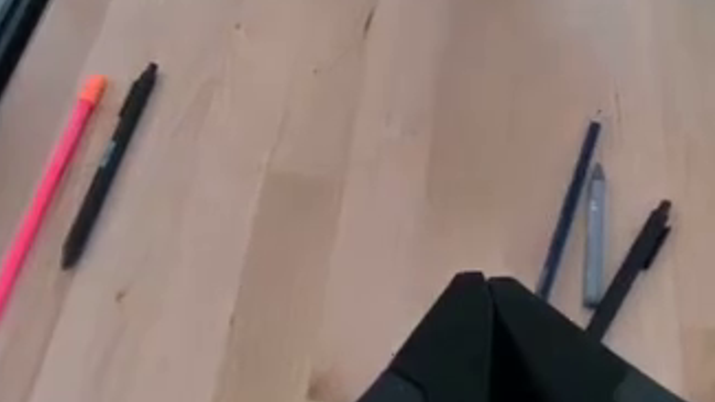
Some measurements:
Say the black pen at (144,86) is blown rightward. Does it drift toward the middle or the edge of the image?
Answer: the middle
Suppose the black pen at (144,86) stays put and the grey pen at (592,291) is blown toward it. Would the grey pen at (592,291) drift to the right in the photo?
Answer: no
